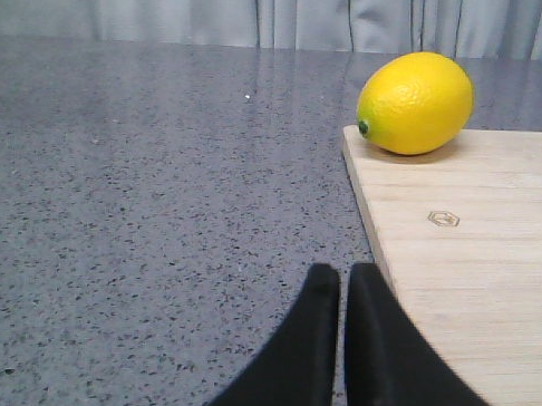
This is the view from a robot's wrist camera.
Viewed in portrait after a clockwise quarter-turn, does the lemon lie toward the bottom or top? bottom
Turning the camera which way, right or left, would succeed in moving the lemon toward the centre of the frame? right
